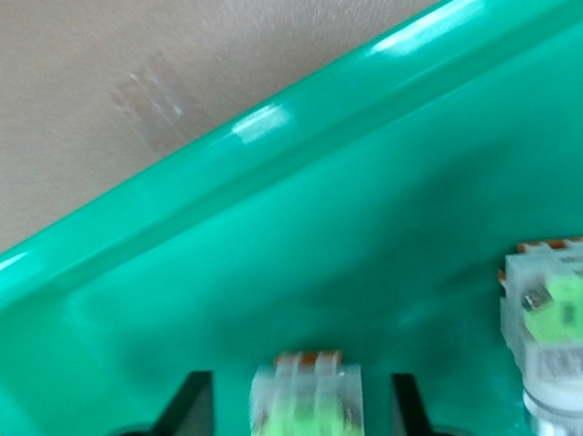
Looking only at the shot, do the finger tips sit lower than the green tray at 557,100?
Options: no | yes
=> yes
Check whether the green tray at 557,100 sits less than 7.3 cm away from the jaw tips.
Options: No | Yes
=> No
